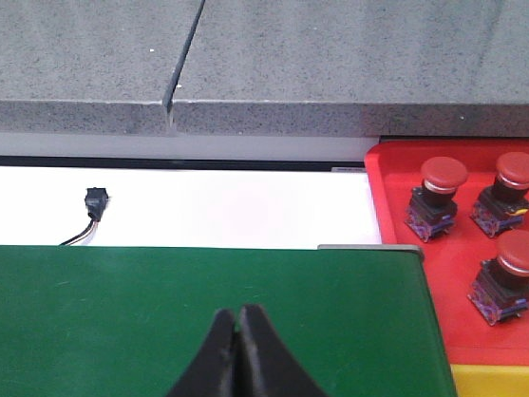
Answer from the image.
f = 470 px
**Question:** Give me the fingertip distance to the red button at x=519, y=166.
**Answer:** 0.378 metres

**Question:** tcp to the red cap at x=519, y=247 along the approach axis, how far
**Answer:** 0.216 metres

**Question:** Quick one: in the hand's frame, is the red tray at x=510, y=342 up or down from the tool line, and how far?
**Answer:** 0.151 metres down

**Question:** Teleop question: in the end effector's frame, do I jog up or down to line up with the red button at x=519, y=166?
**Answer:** down

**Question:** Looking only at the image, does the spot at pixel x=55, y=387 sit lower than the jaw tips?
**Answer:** yes

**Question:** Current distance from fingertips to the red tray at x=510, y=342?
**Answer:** 0.339 metres

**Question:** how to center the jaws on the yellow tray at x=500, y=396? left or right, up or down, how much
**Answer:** 0.185 metres to the right and 0.167 metres down

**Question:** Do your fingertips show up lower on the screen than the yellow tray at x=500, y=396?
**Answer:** no

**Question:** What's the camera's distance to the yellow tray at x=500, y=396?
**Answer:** 0.336 metres

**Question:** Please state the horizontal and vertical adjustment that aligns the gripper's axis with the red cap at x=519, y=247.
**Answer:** 0.201 metres to the right and 0.070 metres down

